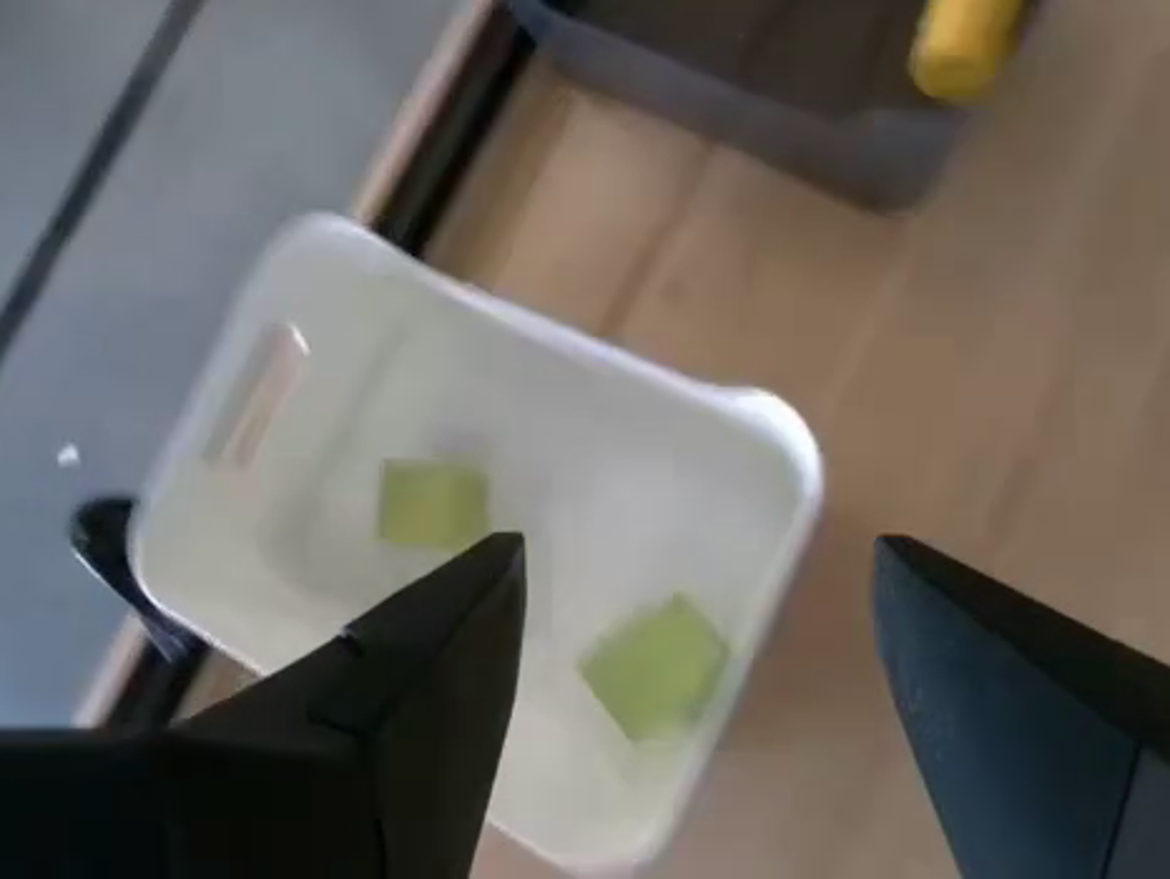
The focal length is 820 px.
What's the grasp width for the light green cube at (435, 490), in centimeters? 4.0 cm
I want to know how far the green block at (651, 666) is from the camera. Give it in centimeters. 23.3 cm
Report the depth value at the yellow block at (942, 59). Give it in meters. 0.279 m
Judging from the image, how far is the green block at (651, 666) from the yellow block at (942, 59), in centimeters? 22.6 cm
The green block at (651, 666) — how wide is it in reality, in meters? 0.038 m
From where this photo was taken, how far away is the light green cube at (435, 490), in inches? 11.5 in
